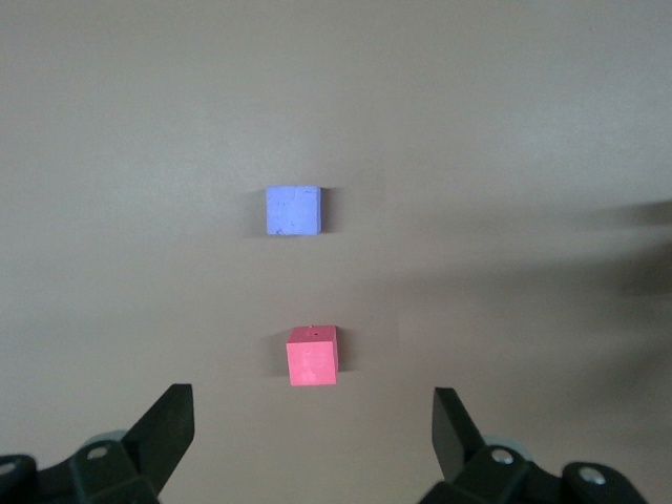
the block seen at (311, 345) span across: 6.3 cm
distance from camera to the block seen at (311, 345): 51.8 cm
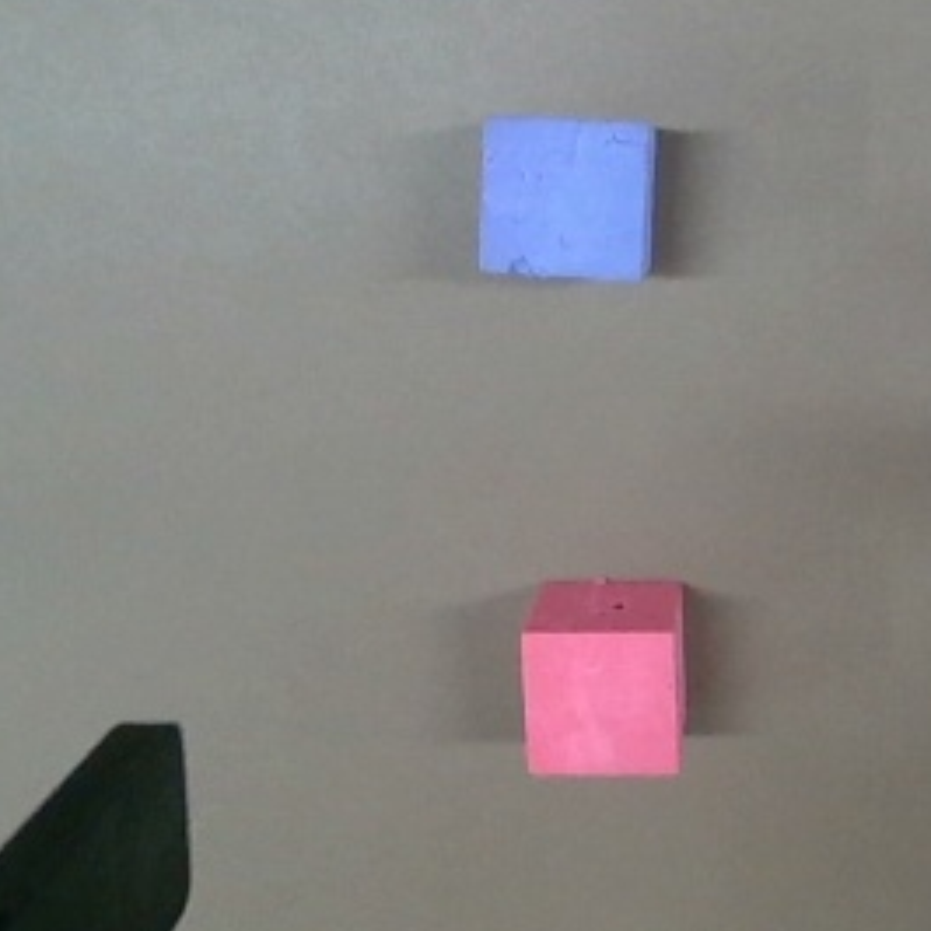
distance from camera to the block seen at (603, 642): 52.4 cm
